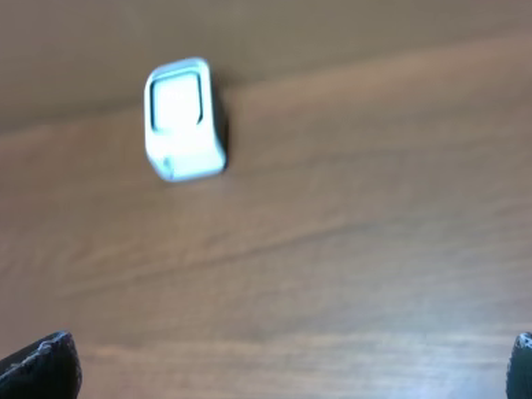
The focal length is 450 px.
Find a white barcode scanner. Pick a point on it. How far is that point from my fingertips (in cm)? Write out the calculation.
Where the fingertips would meet: pixel (289, 357), depth ≈ 9.5 cm
White barcode scanner: pixel (187, 125), depth ≈ 54.2 cm
Ahead = object depth - fingertip depth = 54.2 - 9.5 = 44.7 cm
Right of the fingertips ≈ -12.6 cm
Down from the fingertips ≈ -11.8 cm
Distance = √(ahead² + right² + down²) = √(44.7² + (-12.6)² + (-11.8)²) = 47.9 cm
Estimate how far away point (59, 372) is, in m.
0.088
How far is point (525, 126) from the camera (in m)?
0.484
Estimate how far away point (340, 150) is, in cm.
53.8
